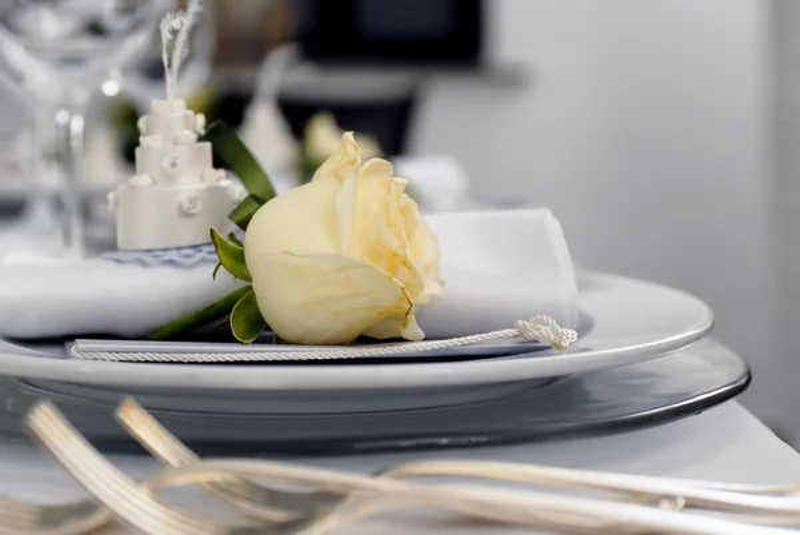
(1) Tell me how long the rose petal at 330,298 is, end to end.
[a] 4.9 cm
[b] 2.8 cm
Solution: a
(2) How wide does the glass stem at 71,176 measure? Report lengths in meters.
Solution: 0.010 m
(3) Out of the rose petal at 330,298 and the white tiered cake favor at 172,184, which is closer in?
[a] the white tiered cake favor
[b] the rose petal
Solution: b
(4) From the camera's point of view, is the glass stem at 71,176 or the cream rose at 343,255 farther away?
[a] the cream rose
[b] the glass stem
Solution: b
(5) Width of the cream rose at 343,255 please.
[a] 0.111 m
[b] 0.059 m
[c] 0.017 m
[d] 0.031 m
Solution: b
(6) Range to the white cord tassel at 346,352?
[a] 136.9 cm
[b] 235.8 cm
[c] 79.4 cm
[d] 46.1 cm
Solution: d
